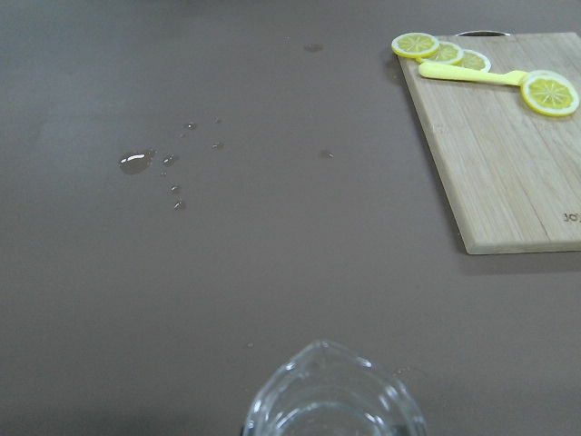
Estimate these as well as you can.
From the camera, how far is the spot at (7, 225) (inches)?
15.0 inches
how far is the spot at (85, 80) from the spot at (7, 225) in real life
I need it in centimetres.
22.7 centimetres
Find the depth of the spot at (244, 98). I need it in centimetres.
49.8 centimetres
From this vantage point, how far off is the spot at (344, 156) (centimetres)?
43.4 centimetres
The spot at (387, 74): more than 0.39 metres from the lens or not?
yep
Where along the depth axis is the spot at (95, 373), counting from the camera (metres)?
0.298 metres
